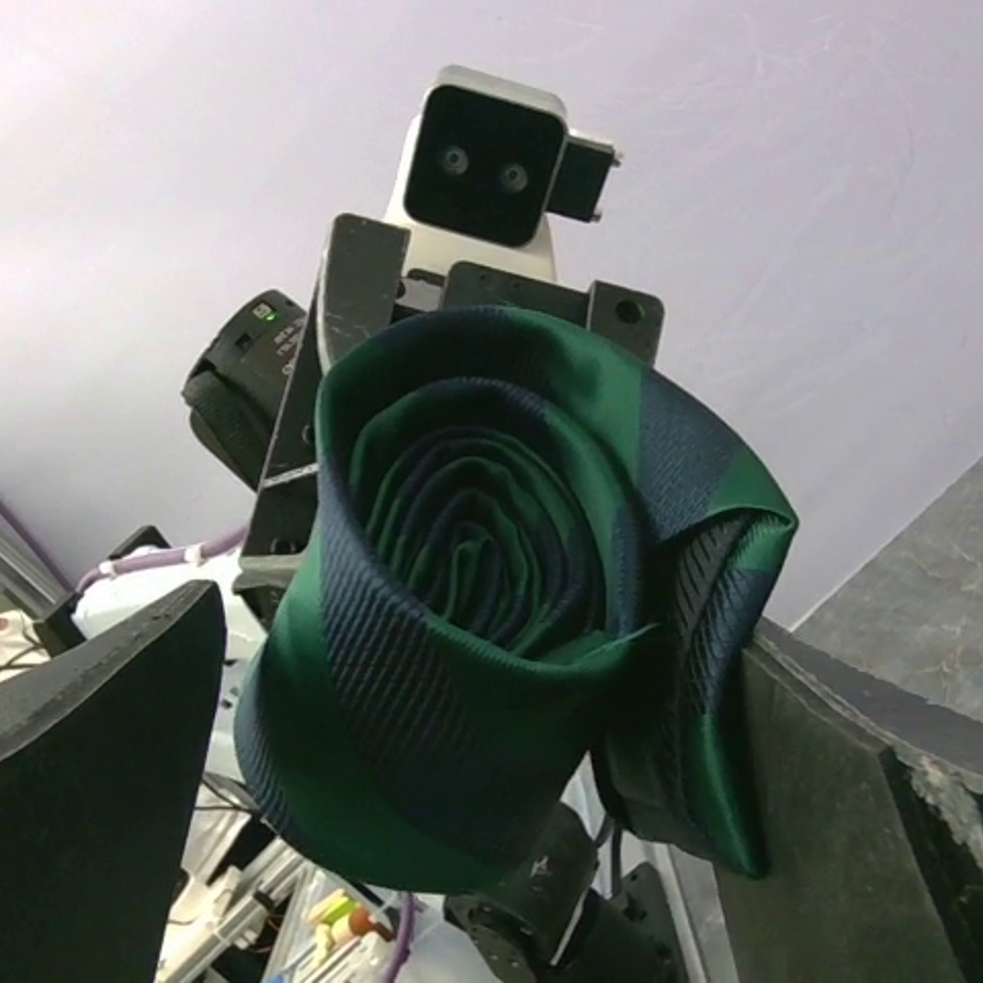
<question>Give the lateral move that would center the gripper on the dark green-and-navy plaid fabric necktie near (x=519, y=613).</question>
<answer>0.5in right.</answer>
